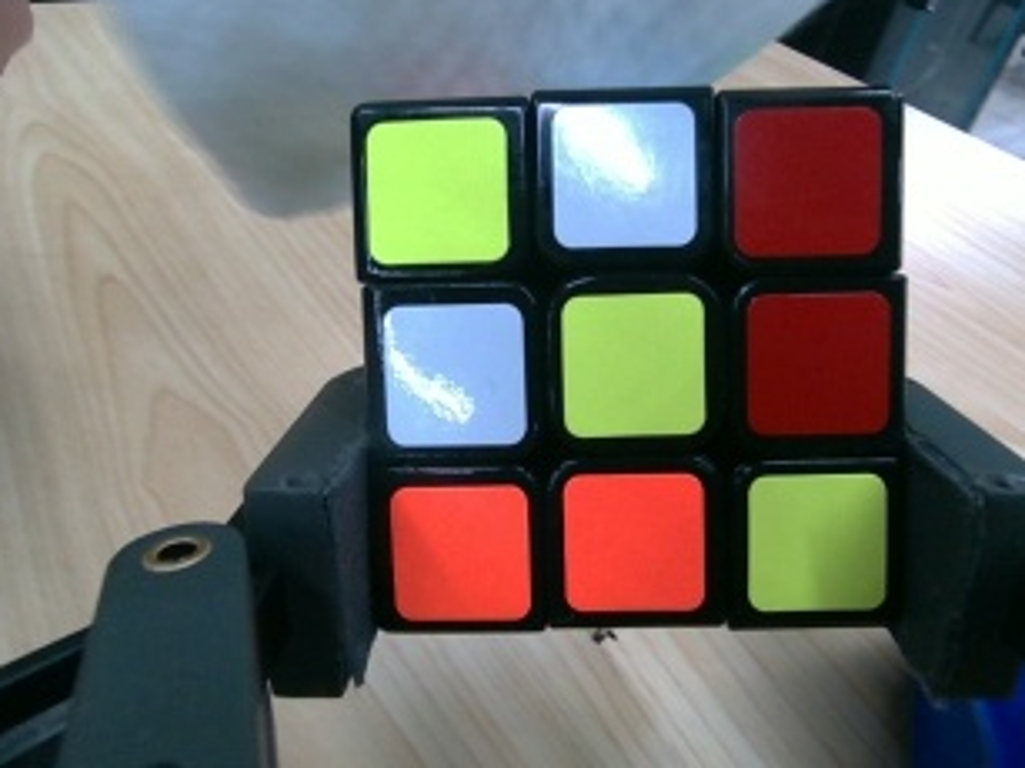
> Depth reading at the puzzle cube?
7.9 centimetres
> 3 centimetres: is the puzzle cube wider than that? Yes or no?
Yes
